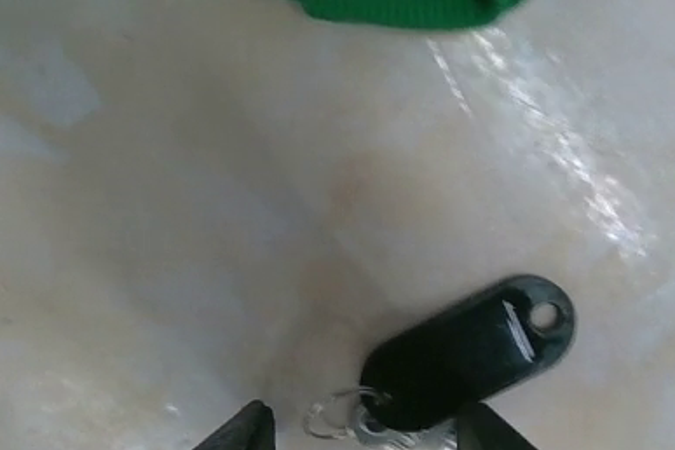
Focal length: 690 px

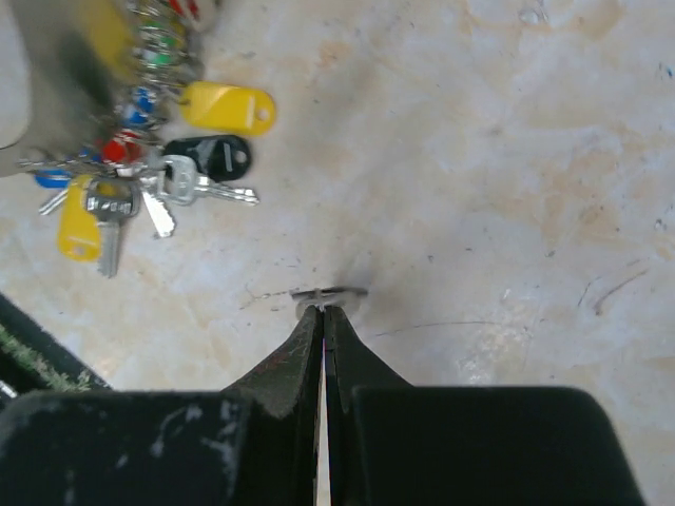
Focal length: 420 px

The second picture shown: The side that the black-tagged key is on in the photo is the left.
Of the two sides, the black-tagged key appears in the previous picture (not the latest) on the right.
